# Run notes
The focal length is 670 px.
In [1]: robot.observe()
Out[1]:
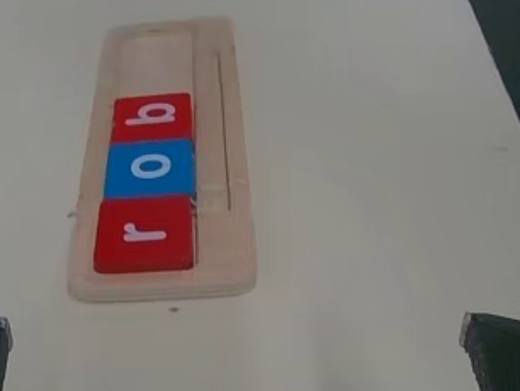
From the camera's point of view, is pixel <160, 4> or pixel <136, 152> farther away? Pixel <160, 4>
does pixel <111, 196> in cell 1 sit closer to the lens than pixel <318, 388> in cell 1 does No
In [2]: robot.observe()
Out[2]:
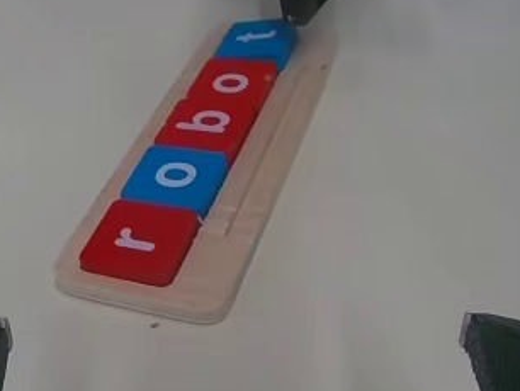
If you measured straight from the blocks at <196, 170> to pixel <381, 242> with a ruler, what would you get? About 70 millimetres
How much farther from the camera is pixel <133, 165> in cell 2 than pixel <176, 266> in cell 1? 48 millimetres
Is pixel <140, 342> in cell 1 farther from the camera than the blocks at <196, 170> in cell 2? No
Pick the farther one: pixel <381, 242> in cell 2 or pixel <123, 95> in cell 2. Pixel <123, 95> in cell 2
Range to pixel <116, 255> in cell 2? About 215 millimetres
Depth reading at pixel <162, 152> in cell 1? About 245 millimetres
